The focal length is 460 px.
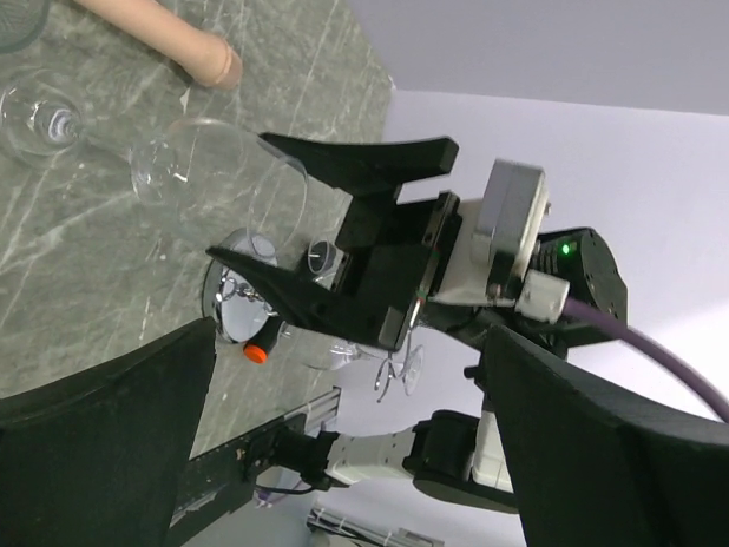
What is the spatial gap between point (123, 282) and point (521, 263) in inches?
15.06

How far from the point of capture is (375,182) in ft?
0.95

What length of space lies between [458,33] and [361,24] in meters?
0.17

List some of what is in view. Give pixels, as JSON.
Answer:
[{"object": "held glass", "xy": [210, 167]}]

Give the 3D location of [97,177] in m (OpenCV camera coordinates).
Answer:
(-0.227, -0.082, 0.392)

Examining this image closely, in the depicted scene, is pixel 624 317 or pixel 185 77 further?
pixel 185 77

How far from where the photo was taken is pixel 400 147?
264 millimetres

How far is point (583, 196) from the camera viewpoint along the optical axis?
0.94 m

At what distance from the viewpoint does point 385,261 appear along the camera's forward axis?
26.7 cm

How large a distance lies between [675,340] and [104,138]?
39.05 inches

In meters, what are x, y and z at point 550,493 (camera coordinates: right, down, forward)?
(0.038, 0.045, 0.094)

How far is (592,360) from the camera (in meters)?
0.93

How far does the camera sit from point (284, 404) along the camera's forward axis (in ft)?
2.71

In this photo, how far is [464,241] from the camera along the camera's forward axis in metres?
0.25

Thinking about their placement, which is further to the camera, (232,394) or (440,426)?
(232,394)

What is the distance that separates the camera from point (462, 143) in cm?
101.6

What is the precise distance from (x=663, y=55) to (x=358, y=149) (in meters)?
0.72

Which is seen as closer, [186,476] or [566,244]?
[566,244]
